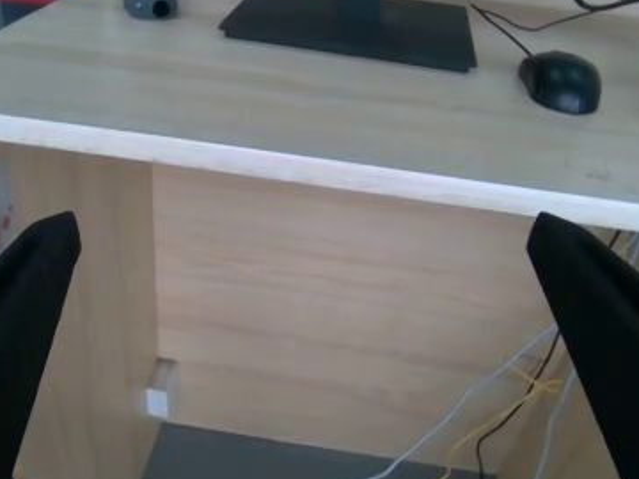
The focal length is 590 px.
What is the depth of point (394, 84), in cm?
46.5
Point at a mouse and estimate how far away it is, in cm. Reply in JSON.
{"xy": [560, 77], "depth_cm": 45.2}
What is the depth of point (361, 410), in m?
1.19
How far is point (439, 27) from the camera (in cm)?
56.7
